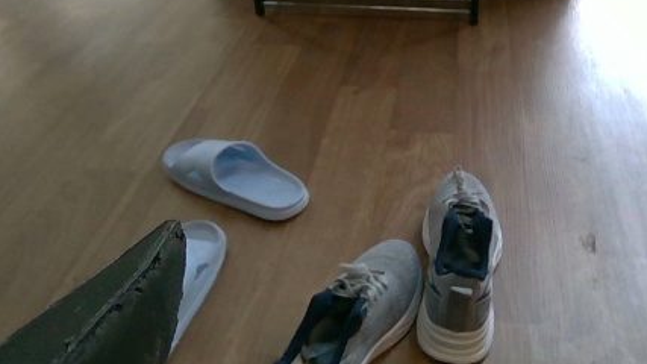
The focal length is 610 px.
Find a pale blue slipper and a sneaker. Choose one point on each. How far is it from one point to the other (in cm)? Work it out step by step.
Pale blue slipper: at (229, 173), depth: about 84.9 cm
Sneaker: at (462, 228), depth: about 64.6 cm
Gap in the image plane: about 30.5 cm
Depth gap = 84.9 - 64.6 = 20.3 cm
Straight-line distance = sqrt(gap in the image plane^2 + depth gap^2) = sqrt(30.5^2 + 20.3^2) = 36.6 cm
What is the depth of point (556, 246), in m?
0.779
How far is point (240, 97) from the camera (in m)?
1.085
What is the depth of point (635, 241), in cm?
78.2
